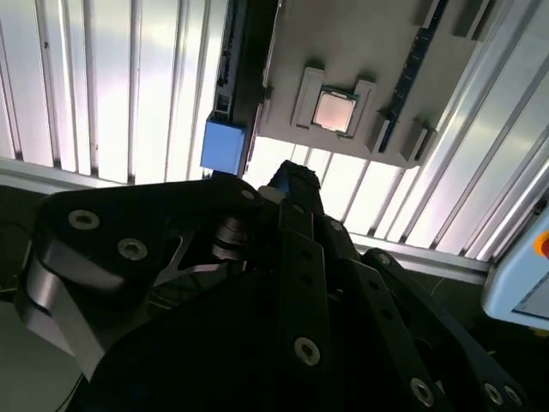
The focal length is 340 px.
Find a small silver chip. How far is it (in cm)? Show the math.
Position in the image: (334, 107)
Edge pixels: (328, 128), (339, 93)
Size in the image = sqrt((339 - 328)^2 + (128 - 93)^2) = 37 px
Physical size ≈ 3.3 cm
Depth = focal length * physical size / size in the image = 340 * 3.3 / 37 = 30.3 cm
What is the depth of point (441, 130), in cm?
33.4
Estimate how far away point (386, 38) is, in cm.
28.4
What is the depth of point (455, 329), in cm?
9.5
